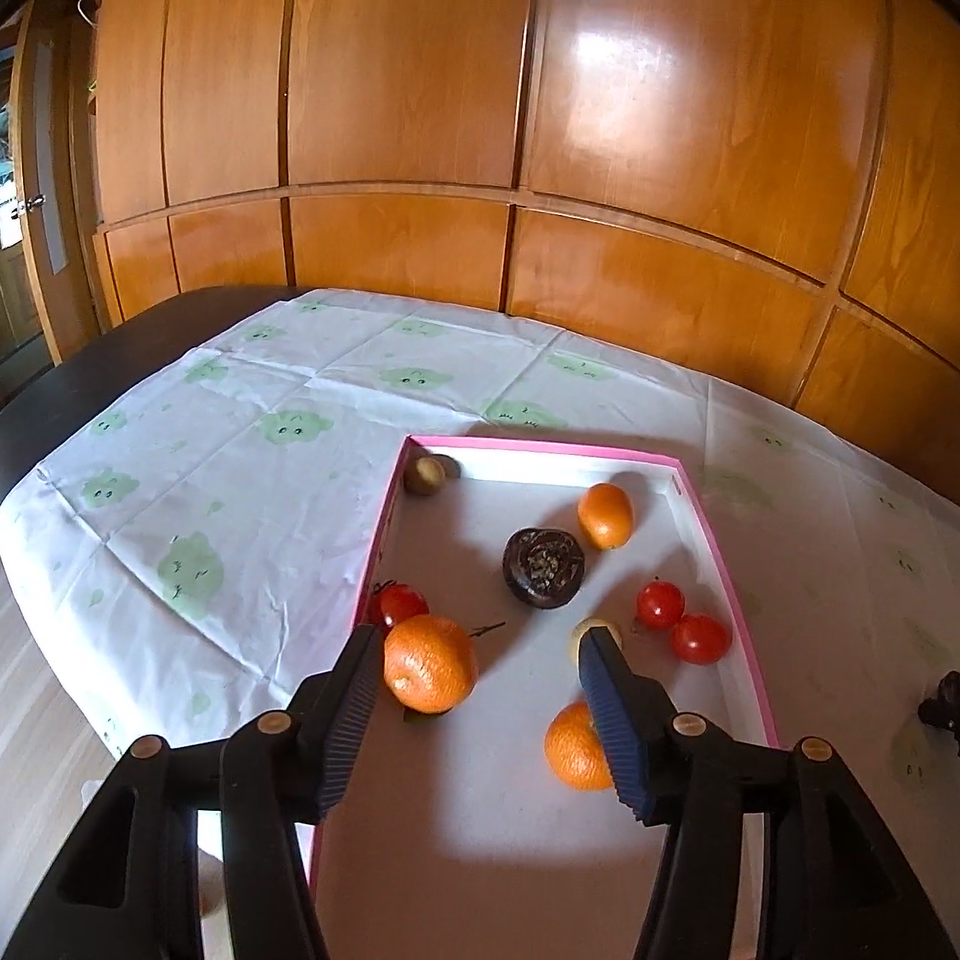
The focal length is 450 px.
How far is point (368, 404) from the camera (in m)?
0.362
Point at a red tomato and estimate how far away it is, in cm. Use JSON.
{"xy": [698, 638], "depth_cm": 19.8}
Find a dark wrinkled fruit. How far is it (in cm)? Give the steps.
Pixel: (542, 561)
Endpoints: (503, 568), (584, 568)
Apparent size = 584 − 503 = 81 px
True size ≈ 4.1 cm
Distance from the camera = focal length × true size / apparent size = 450 × 4.1 / 81 = 22.8 cm
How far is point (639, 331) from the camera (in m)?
0.490
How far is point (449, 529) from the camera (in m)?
0.267
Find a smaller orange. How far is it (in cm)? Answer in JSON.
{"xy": [575, 755], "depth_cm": 14.9}
